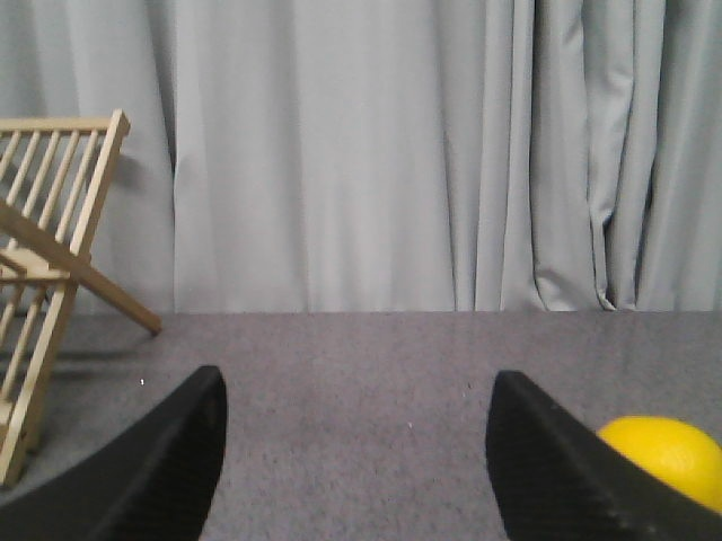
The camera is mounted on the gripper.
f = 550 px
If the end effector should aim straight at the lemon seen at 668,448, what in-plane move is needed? 194 millimeters right and 167 millimeters down
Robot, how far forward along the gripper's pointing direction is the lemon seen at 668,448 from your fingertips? 184 millimeters
